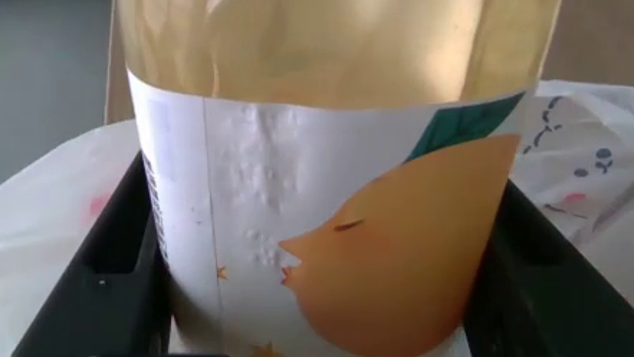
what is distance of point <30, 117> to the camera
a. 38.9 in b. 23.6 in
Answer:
a. 38.9 in
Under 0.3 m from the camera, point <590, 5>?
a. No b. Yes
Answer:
a. No
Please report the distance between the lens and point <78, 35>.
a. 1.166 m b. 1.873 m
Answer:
a. 1.166 m
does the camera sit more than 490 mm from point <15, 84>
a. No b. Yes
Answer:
b. Yes
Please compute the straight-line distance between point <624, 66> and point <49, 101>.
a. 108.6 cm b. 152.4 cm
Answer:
a. 108.6 cm
